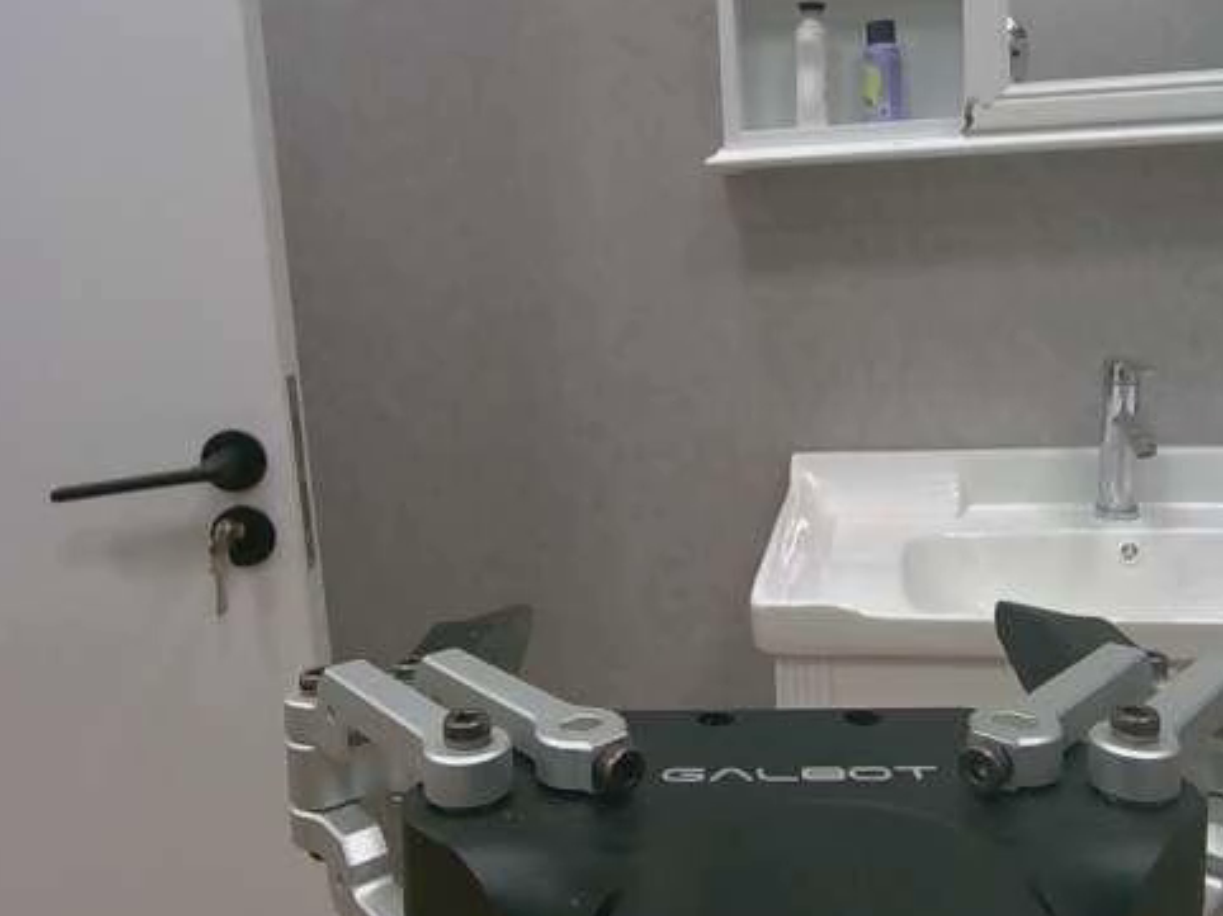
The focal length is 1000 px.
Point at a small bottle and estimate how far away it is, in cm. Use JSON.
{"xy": [881, 57], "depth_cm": 113.7}
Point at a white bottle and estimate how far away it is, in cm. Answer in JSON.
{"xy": [808, 36], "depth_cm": 114.1}
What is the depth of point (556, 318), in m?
1.313
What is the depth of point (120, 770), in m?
0.798
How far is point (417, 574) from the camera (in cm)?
141.0
